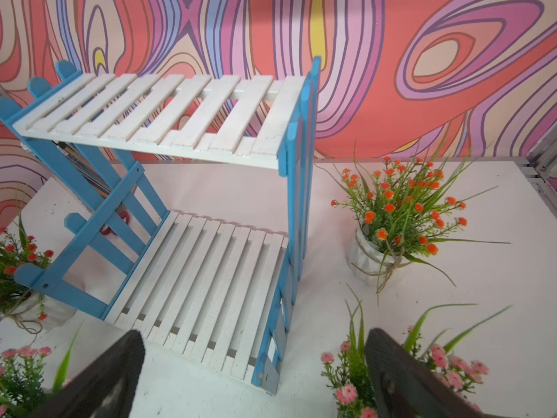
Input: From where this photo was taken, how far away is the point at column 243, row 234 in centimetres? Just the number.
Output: 43.5
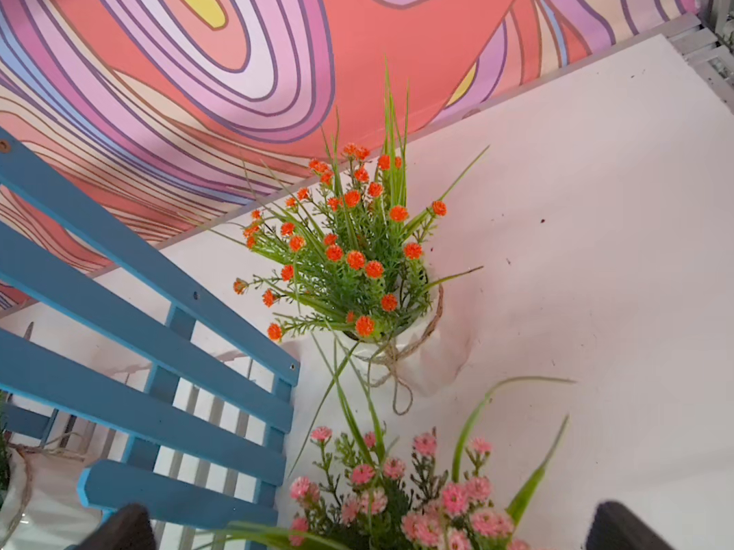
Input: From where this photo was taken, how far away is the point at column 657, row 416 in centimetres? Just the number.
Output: 29.3
